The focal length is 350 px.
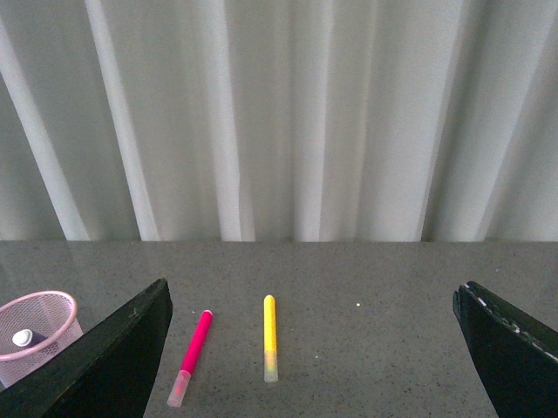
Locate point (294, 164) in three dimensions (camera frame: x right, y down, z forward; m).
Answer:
(0.026, -0.086, 0.612)

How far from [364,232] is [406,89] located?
276mm

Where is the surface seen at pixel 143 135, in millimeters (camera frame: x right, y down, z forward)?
(-221, -127, 563)

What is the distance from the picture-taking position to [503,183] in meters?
0.604

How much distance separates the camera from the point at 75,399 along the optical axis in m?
0.062

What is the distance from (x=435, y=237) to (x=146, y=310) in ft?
2.283

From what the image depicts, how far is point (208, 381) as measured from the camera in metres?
0.397

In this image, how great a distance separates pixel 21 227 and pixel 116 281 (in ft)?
0.932

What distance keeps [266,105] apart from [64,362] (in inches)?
21.11

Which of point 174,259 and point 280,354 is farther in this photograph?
point 174,259

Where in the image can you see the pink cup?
(35, 334)

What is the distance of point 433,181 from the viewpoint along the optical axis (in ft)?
2.119

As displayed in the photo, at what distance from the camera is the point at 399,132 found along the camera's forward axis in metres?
0.567

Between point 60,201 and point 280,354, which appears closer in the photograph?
point 280,354

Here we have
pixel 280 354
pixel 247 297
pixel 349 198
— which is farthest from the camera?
pixel 349 198

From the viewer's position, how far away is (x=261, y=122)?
57.4 centimetres

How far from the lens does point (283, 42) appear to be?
51.9 centimetres

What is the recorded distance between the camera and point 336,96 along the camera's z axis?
53.4cm
